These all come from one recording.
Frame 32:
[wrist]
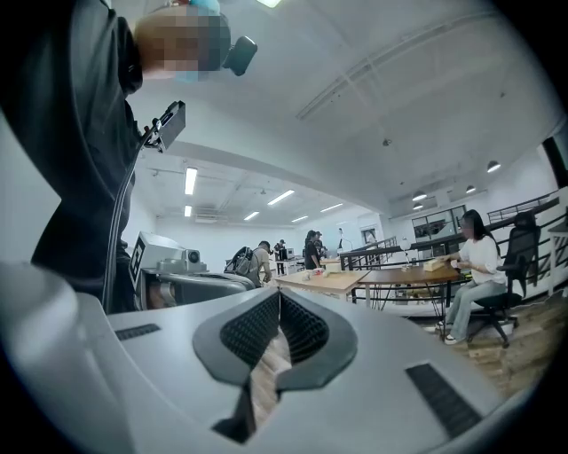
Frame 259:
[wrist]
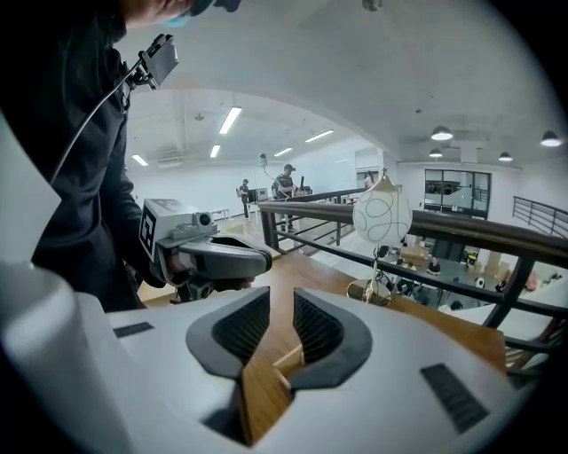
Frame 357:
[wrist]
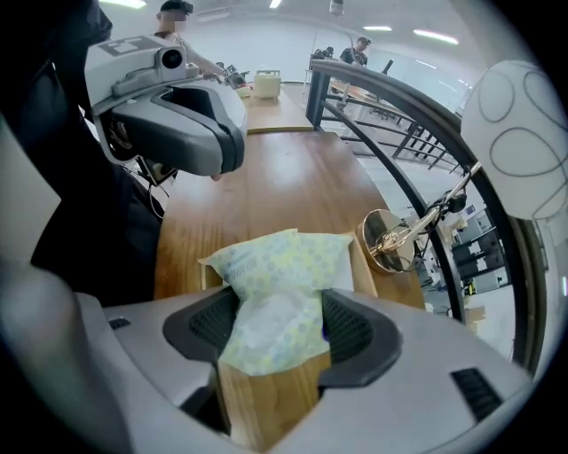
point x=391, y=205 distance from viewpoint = 1.39 m.
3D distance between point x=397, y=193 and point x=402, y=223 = 1.80 m.
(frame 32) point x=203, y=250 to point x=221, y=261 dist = 0.98 m.
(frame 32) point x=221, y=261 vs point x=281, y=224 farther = Point x=281, y=224.
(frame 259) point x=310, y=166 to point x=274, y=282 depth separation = 5.07 m.
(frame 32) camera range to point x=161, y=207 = 4.40 m.
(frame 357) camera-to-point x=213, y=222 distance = 0.29 m.
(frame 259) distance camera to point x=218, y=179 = 5.62 m.
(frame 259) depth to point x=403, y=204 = 0.21 m.
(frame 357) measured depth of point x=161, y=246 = 0.25 m.
